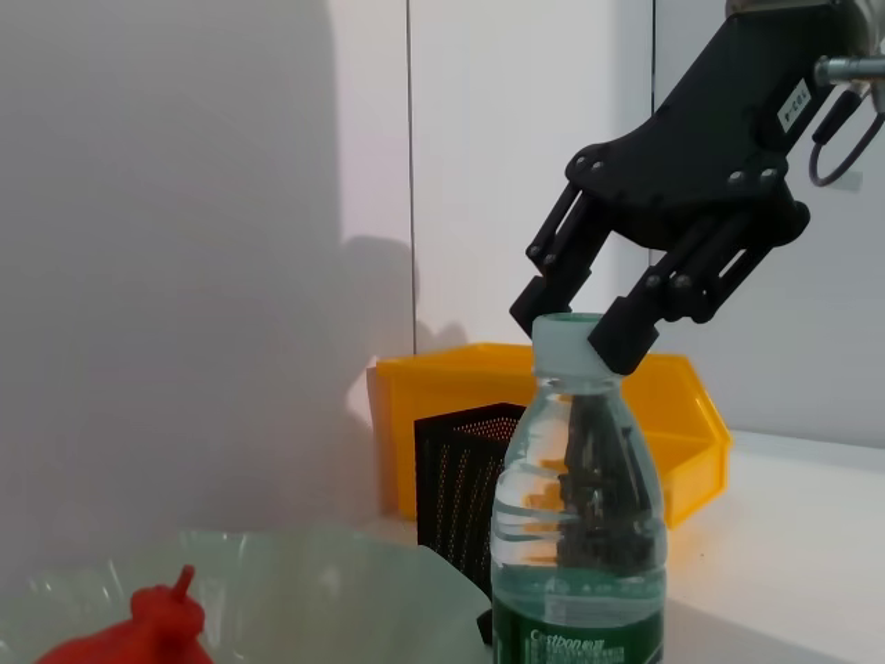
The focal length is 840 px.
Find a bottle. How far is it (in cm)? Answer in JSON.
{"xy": [578, 531], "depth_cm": 26.1}
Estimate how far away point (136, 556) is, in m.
0.422
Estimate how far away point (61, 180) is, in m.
0.440
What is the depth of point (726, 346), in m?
0.944
